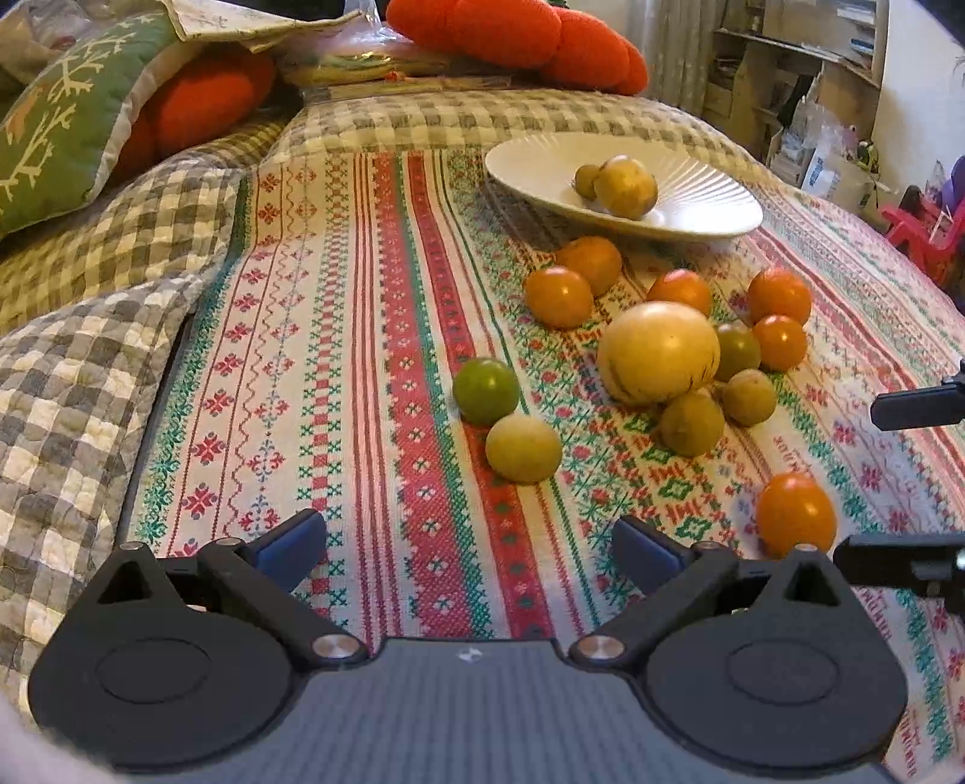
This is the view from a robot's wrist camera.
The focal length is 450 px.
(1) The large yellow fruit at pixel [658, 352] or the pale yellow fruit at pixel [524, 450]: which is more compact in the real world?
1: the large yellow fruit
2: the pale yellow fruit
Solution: 2
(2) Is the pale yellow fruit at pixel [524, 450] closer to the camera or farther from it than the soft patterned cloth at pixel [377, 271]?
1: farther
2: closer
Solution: 2
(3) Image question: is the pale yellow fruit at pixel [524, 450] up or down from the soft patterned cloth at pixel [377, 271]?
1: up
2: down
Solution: 2
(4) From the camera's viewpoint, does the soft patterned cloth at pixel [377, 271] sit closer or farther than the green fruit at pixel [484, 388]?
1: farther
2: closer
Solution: 1
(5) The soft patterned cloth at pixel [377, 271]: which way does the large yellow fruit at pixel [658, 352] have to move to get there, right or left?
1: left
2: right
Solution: 1
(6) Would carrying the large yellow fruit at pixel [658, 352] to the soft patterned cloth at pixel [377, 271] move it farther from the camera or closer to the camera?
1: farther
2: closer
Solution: 1
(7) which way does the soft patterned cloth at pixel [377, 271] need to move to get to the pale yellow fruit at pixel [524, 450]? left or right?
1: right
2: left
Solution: 1
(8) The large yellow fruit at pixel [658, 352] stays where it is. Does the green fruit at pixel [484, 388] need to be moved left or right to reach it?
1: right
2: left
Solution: 1
